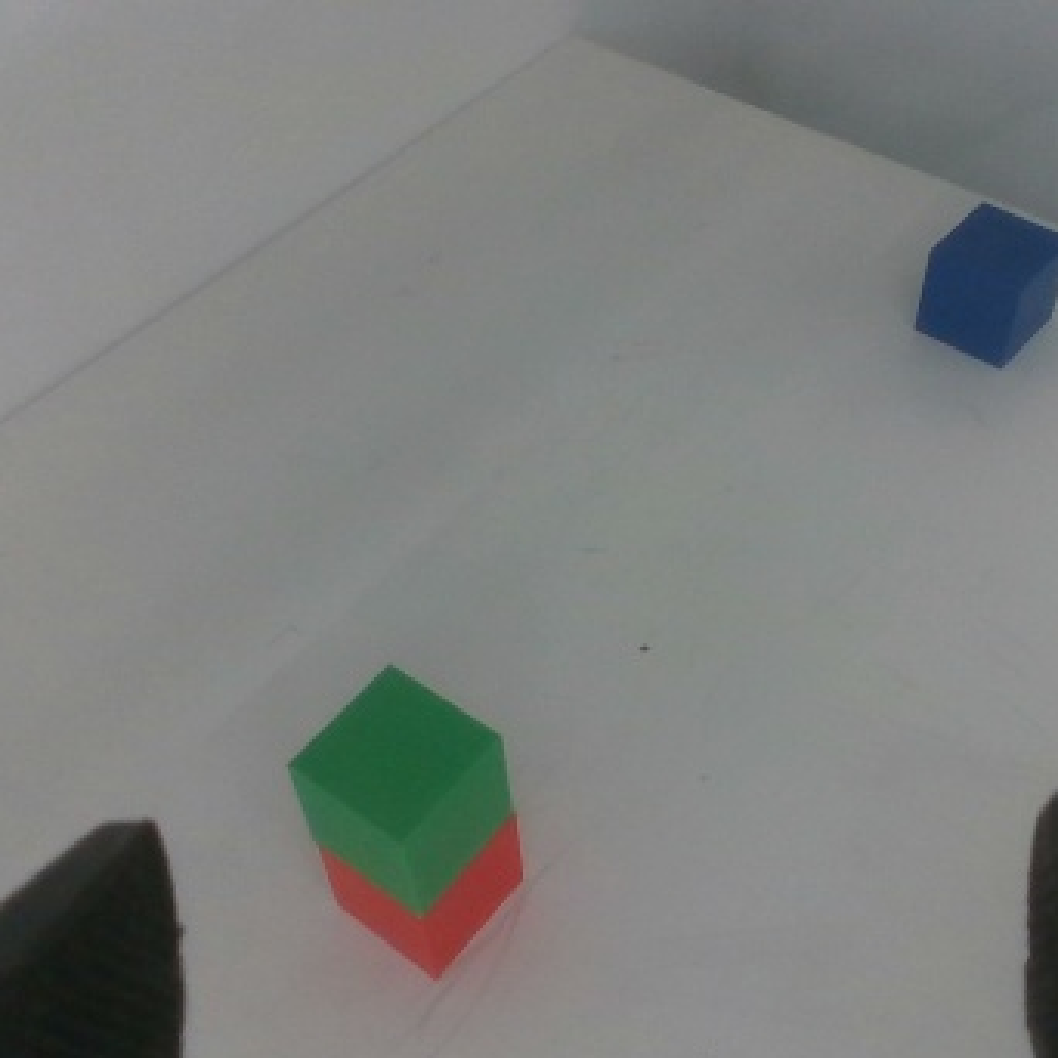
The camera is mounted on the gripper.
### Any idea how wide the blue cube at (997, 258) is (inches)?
Around 2.6 in, I'd say.

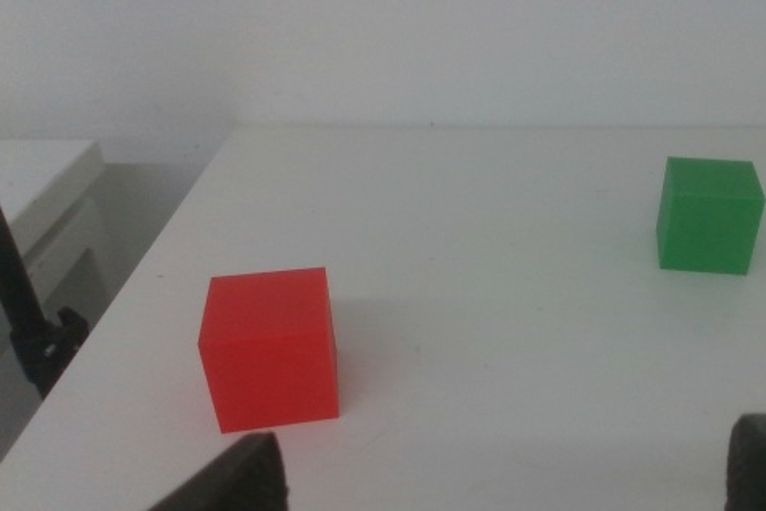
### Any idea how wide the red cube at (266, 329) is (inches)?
Around 2.1 in, I'd say.

